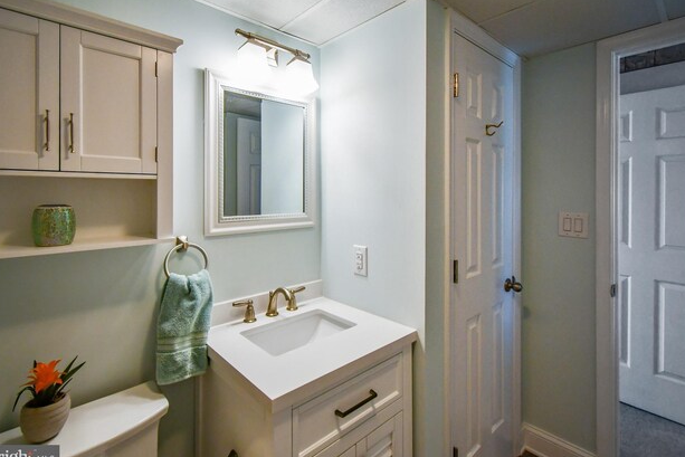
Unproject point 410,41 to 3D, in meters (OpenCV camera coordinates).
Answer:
(0.26, -0.71, 1.36)

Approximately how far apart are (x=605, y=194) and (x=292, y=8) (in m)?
1.63

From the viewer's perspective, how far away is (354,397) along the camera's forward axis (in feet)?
3.87

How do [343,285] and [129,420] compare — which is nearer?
[129,420]

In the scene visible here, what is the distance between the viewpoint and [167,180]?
1.17 m

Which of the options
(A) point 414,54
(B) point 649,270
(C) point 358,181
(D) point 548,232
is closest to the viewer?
(A) point 414,54

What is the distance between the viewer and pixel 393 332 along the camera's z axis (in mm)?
1364

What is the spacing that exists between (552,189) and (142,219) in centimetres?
192

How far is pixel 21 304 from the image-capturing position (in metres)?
1.05

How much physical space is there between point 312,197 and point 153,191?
0.73 m

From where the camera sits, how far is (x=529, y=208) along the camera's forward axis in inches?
77.8

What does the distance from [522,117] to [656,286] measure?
1.39 meters

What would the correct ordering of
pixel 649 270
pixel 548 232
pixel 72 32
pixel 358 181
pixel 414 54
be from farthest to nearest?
pixel 649 270
pixel 548 232
pixel 358 181
pixel 414 54
pixel 72 32

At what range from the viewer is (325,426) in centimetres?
110

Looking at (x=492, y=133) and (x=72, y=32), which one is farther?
(x=492, y=133)

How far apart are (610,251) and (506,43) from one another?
1109mm

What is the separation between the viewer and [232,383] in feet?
3.77

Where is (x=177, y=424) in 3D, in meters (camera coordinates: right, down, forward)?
(-0.63, 0.75, 1.35)

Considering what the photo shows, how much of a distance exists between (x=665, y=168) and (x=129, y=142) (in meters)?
2.81

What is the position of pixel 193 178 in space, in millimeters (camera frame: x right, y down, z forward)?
(-572, -193, 1372)

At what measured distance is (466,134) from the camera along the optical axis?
1515 millimetres

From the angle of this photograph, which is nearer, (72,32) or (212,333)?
(72,32)

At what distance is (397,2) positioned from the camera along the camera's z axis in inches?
54.0
